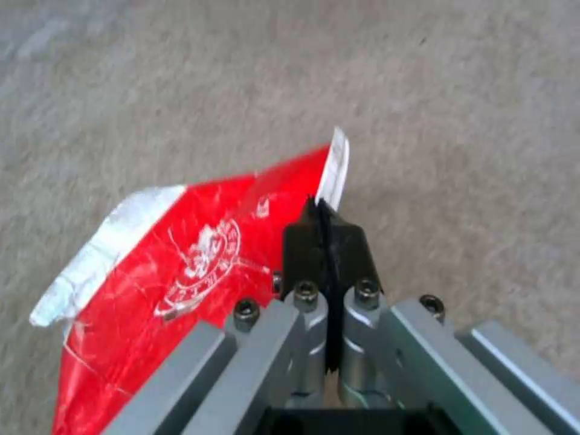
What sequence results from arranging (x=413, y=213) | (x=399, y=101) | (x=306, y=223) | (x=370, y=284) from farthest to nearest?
(x=399, y=101) > (x=413, y=213) > (x=306, y=223) > (x=370, y=284)

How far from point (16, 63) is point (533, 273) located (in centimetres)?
42.0

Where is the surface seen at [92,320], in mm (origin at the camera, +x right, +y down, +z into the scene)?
(-104, 40, 153)

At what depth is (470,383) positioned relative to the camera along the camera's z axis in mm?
61

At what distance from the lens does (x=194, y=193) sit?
17.6 cm

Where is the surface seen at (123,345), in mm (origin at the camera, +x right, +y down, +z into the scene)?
(-84, 48, 147)

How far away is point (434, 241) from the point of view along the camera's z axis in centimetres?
19.2

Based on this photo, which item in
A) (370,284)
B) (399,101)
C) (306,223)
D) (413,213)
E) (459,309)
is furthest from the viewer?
(399,101)

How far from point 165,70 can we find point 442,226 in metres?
0.240

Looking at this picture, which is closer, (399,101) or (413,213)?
(413,213)

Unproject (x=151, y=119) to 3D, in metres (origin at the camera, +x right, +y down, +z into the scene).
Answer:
(-0.110, -0.059, 0.233)

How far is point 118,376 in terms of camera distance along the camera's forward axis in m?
0.141

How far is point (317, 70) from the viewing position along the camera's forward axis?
255 millimetres

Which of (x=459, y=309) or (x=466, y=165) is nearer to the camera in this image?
(x=459, y=309)

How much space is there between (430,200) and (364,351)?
0.141 meters

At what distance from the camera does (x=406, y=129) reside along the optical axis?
230 mm

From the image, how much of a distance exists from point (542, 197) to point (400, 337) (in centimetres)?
20.0

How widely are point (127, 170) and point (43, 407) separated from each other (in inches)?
4.64

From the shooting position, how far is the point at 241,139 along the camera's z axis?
22.5 centimetres

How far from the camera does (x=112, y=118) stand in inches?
9.16

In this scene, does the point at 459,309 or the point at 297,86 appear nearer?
the point at 459,309

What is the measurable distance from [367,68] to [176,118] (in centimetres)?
16.5

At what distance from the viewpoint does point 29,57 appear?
0.259 meters
